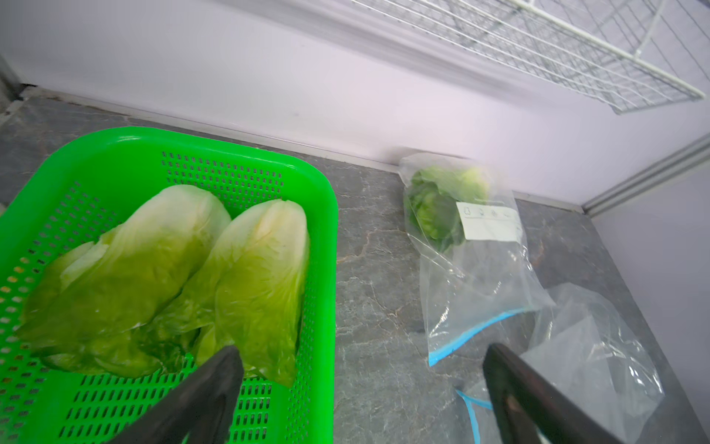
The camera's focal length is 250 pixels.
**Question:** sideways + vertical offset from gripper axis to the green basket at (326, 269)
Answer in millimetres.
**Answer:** The gripper should go 33 millimetres to the left and 72 millimetres down.

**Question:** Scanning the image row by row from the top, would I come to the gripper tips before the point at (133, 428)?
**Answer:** Yes.

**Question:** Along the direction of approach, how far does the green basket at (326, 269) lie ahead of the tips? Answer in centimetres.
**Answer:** Approx. 14.6 centimetres.

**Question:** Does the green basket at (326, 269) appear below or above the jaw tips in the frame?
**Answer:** In the frame, the green basket at (326, 269) is above the jaw tips.

